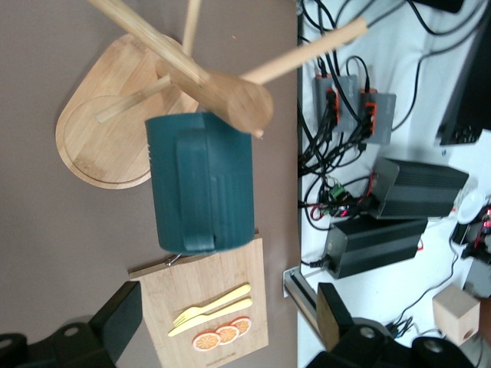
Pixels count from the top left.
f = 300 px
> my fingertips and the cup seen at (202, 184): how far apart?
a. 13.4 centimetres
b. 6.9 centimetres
b
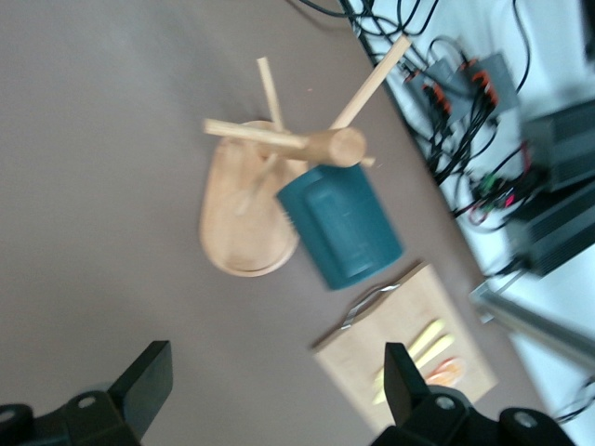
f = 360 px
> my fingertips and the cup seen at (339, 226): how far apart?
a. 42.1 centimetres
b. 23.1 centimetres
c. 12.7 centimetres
c
